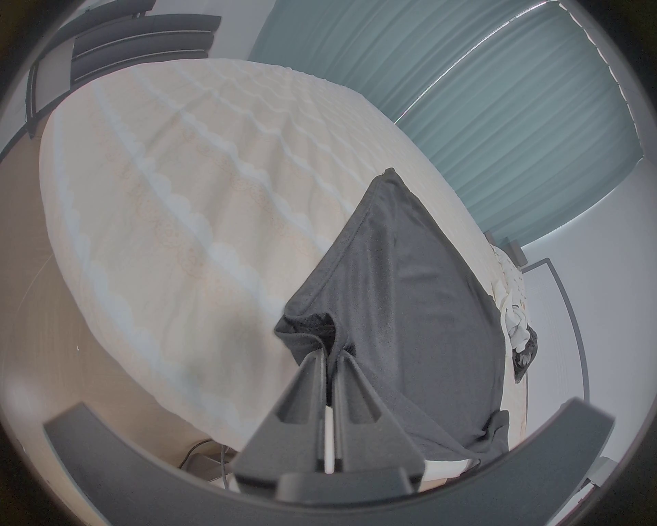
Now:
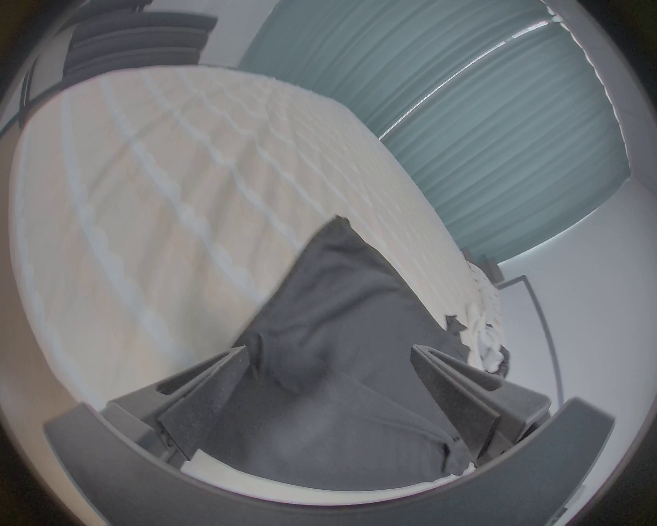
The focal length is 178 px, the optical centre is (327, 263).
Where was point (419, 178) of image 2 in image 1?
[436, 161]
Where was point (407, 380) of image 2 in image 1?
[448, 337]
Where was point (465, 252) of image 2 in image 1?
[488, 235]
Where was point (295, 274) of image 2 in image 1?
[345, 224]
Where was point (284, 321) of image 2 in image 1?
[342, 261]
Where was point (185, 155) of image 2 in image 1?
[234, 125]
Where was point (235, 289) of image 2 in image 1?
[296, 230]
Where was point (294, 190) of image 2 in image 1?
[332, 158]
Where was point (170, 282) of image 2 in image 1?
[237, 219]
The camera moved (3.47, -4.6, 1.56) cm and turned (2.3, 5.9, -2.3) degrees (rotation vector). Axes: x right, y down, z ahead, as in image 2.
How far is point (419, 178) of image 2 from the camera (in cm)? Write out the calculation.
In image 1: (436, 161)
Lens distortion: too large to triangulate
Depth by eye ≈ 134.0 cm
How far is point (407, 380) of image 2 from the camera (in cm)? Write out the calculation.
In image 1: (448, 337)
Lens distortion: too large to triangulate
Depth by eye ≈ 22.1 cm
